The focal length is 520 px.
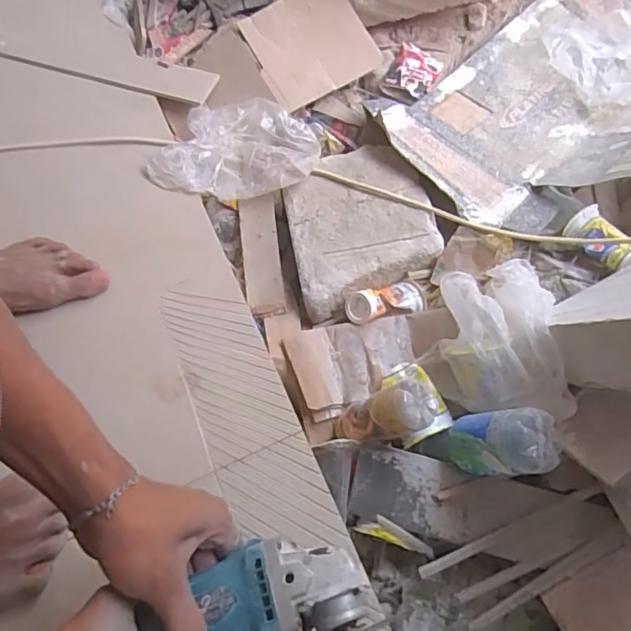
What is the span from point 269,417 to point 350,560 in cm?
22.4

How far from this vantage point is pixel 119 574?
372mm

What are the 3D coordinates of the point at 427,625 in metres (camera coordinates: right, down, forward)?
(0.116, 0.316, 0.569)

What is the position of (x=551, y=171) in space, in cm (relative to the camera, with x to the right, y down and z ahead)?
(35.9, -22.0, 76.0)

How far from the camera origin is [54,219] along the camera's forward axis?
76.3 centimetres

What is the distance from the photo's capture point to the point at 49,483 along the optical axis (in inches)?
14.79

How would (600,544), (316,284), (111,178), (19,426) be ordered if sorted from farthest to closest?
1. (111,178)
2. (316,284)
3. (600,544)
4. (19,426)

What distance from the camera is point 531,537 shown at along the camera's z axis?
0.559m

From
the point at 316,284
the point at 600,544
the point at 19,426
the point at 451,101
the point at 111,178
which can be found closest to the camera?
the point at 19,426

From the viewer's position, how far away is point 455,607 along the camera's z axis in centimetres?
57.5

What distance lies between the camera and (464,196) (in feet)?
2.448

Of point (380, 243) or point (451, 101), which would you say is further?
point (451, 101)

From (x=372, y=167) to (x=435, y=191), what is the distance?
107 millimetres

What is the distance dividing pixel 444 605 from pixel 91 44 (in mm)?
1008

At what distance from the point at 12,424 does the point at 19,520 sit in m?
0.196

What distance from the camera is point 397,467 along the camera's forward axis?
59.7 cm

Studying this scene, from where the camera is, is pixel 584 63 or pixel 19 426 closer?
pixel 19 426

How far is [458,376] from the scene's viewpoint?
0.608 metres

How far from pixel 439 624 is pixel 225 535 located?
287 mm

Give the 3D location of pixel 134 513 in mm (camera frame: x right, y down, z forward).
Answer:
(-124, 134, 377)

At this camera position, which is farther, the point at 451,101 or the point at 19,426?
the point at 451,101

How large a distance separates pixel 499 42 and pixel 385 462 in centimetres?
76.3

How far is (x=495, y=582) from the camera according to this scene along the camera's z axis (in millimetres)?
560
